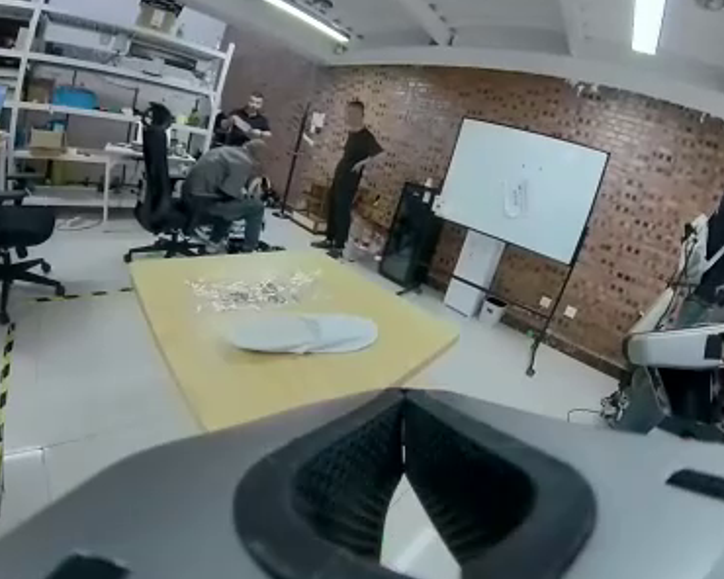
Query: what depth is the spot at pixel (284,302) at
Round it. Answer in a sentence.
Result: The spot at pixel (284,302) sits about 0.7 meters away.
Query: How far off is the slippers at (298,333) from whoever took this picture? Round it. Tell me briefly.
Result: Depth: 0.6 meters.
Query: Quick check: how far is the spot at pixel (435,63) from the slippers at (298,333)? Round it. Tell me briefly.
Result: Just about 3.6 meters.
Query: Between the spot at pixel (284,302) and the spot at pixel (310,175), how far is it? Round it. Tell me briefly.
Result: approx 4.1 meters
